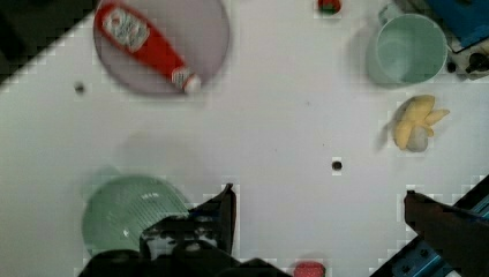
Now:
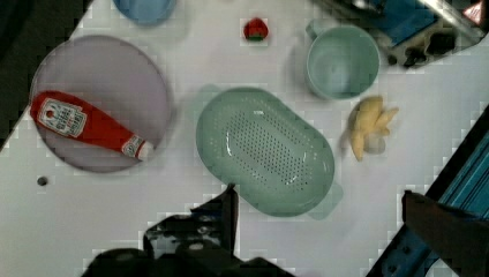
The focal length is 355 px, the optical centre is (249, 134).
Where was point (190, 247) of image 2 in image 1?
on the gripper
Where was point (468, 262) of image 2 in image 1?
on the gripper
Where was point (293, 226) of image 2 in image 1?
hidden
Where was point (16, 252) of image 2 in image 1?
out of view
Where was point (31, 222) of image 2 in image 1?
out of view
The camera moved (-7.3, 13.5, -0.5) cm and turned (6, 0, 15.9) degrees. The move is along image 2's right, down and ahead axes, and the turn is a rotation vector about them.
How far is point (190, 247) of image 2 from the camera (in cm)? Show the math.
Match in image 1: it moves with the camera, so can't triangulate
Depth ≈ 10.0 cm
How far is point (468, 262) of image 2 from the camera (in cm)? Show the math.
Match in image 1: it moves with the camera, so can't triangulate
Depth ≈ 12.6 cm
